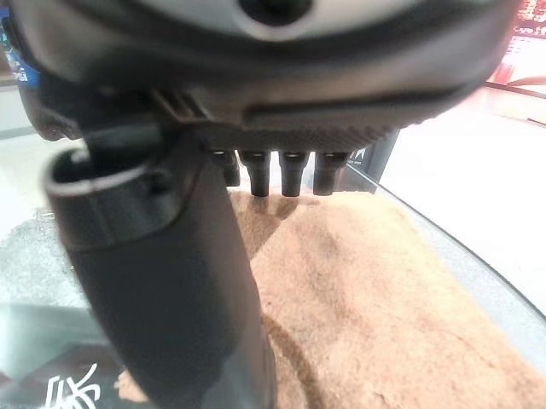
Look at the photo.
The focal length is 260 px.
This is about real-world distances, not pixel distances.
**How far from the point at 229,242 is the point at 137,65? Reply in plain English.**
Going straight from the point at 137,65 to the point at 229,242 covers 40mm.

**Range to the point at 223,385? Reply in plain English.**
Judging by eye, the point at 223,385 is 68mm from the camera.

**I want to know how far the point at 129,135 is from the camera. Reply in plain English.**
The point at 129,135 appears at a camera distance of 48mm.

